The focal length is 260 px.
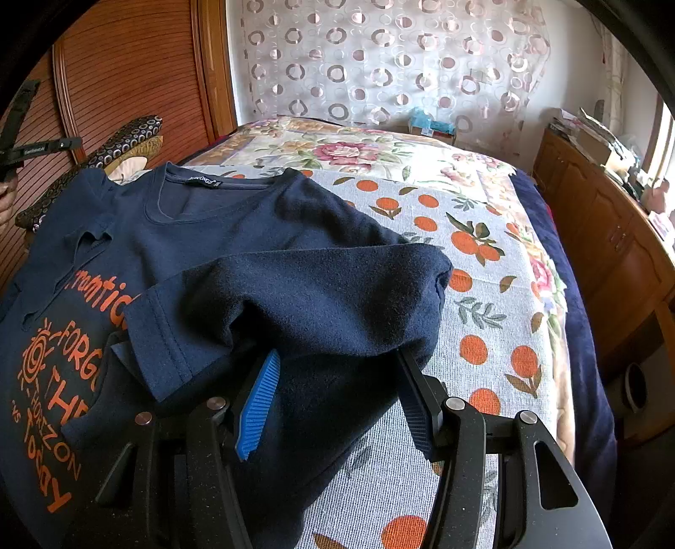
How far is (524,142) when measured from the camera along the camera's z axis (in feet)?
4.145

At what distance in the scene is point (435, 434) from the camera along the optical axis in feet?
0.224

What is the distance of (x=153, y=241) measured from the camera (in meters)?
0.179

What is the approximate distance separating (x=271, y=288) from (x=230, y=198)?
147 mm

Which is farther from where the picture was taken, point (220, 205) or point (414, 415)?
point (220, 205)

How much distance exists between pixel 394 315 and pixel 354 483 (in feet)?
0.271

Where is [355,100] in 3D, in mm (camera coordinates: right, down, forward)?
(107, -1284, 1459)

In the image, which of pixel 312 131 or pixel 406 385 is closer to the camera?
pixel 406 385

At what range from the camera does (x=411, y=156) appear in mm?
913

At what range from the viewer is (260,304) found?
0.361 ft

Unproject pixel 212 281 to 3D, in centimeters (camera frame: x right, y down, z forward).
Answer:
(-6.0, -0.3, 11.3)

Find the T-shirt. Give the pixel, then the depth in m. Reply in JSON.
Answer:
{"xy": [236, 237], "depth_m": 0.178}

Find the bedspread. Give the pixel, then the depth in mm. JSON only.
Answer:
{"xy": [485, 296], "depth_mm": 176}

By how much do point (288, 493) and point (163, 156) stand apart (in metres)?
1.156

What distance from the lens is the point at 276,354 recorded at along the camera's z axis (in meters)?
0.116

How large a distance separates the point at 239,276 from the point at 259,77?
2113 millimetres

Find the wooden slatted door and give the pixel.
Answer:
(127, 76)

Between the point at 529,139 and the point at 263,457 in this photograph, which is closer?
the point at 263,457

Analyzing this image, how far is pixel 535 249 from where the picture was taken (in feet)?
1.952

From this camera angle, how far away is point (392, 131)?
1.564m
